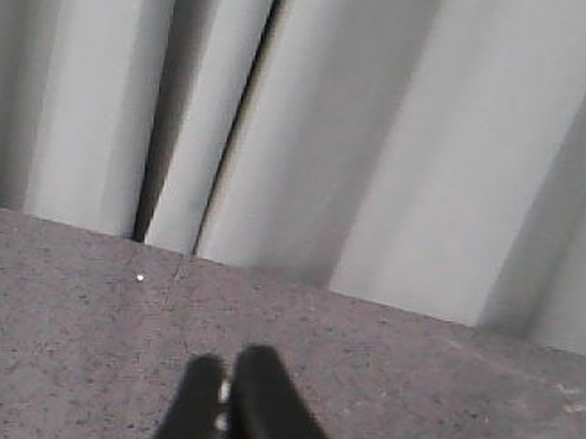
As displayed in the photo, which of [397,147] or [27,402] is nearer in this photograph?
[27,402]

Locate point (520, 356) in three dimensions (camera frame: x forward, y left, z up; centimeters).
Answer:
(70.5, -17.5, -10.5)

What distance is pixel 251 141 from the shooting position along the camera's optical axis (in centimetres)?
66.0

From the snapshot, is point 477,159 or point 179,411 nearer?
point 179,411

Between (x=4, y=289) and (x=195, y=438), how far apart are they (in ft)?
1.79

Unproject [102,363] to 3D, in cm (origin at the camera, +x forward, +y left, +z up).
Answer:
(56.3, 12.2, -9.2)

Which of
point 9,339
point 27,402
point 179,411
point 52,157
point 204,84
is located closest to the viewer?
point 179,411

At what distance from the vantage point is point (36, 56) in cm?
66.5

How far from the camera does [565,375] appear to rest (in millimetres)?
698

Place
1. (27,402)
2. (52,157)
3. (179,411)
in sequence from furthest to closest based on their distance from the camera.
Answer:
(52,157) → (27,402) → (179,411)

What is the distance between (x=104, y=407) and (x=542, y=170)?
0.35 metres

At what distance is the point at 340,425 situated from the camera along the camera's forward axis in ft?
1.88

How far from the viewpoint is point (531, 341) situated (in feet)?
2.39

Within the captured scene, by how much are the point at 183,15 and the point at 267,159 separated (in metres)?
0.13

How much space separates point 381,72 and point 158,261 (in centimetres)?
22.6

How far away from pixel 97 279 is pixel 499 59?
33.3 centimetres

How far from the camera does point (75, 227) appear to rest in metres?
0.70

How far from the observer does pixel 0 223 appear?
675mm

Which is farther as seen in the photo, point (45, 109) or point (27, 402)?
point (45, 109)

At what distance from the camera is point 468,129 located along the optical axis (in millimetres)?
670

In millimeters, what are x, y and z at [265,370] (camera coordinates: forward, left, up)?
(107, 3, -18)

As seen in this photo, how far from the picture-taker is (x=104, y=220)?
695 mm

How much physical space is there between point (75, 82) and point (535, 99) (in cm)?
33.7
